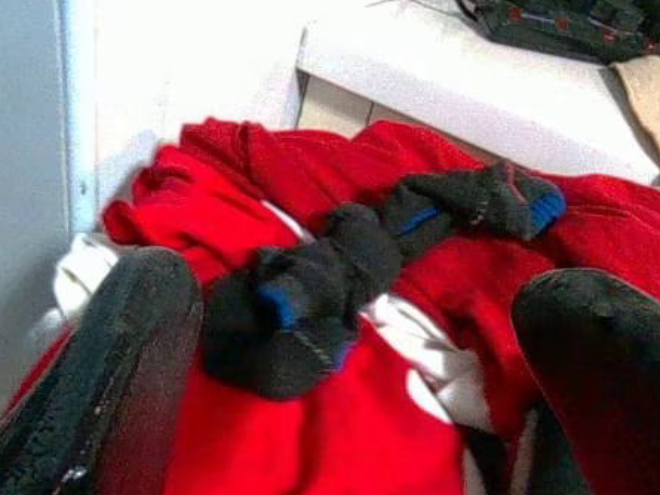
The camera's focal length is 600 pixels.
Query: Find the depth of point x=187, y=214. Tell me briefly.
Result: The distance between the lens and point x=187, y=214 is 24.8 centimeters.
Query: What distance separates point x=445, y=203 from the camera? Tell me briefly.
Result: The depth at point x=445, y=203 is 27.9 centimeters.
Query: What's the camera depth reading for point x=494, y=175? Tell me briefly.
Result: The distance from the camera to point x=494, y=175 is 29.6 centimeters.
Query: Give the 3D distance separating point x=427, y=368 and point x=248, y=147. Tell me briefly.
Result: The Euclidean distance from point x=427, y=368 to point x=248, y=147 measures 14.0 centimeters.
Query: 40 centimeters: is point x=567, y=214 farther than that from the camera? Answer yes or no.
Result: No.
